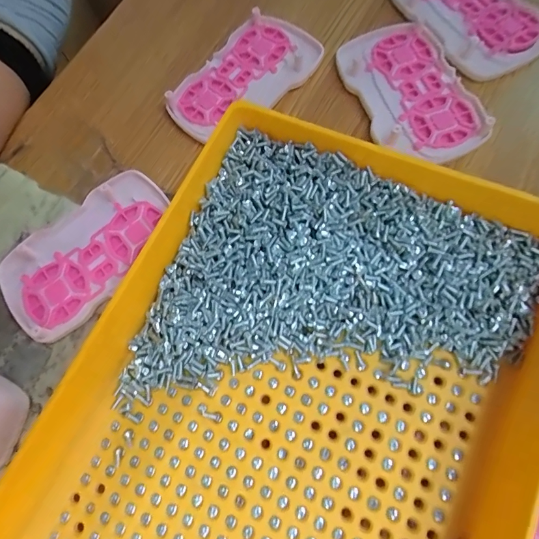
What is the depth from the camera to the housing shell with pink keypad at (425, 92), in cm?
19.7
